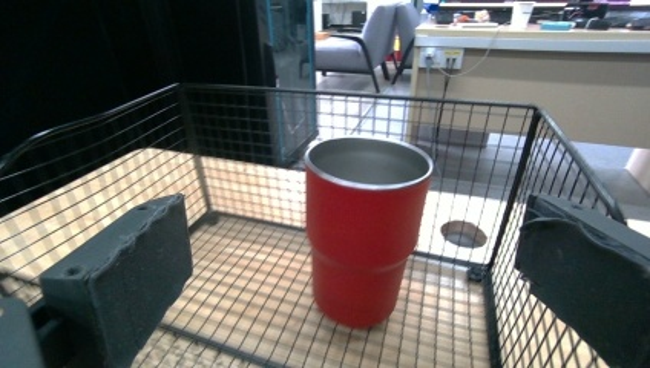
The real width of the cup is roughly 0.075 m.
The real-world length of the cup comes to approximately 0.142 m.
